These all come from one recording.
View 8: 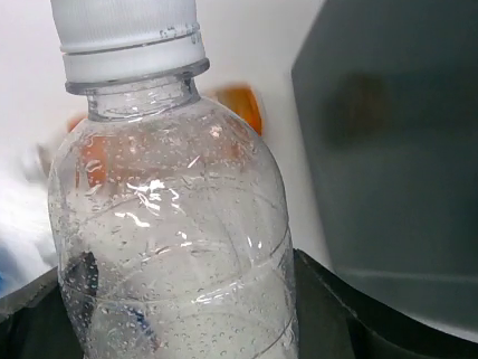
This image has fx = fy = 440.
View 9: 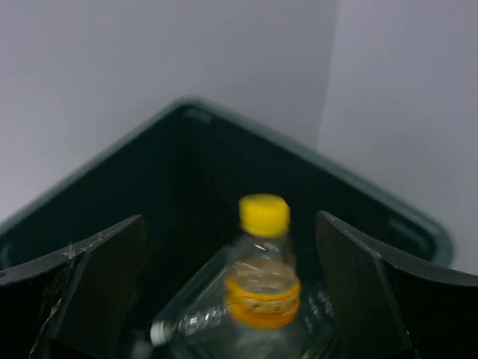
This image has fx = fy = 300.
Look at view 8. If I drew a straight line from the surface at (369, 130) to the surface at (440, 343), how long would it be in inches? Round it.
10
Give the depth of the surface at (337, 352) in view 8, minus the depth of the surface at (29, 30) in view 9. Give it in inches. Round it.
-8
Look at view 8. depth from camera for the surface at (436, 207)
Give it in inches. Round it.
10
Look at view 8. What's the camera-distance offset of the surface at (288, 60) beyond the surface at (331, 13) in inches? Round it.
6
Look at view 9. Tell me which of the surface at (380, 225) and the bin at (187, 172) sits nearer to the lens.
surface at (380, 225)
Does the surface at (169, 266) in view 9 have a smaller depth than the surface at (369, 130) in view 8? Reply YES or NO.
NO
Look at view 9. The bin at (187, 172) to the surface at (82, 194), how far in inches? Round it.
5
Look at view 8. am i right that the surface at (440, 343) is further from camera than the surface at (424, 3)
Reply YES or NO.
NO
